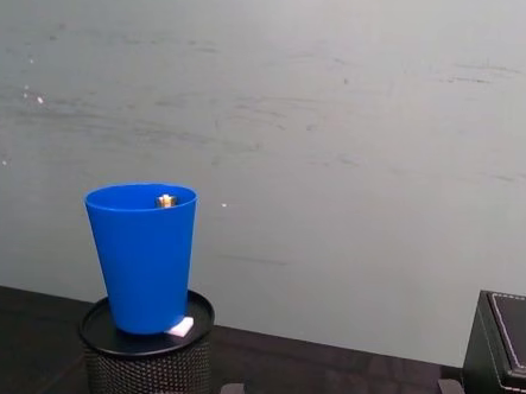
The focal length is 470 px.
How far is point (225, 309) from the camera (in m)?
0.840
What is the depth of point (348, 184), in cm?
72.2
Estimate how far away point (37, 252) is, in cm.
87.4
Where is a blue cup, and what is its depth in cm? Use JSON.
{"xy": [144, 239], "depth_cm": 25.3}
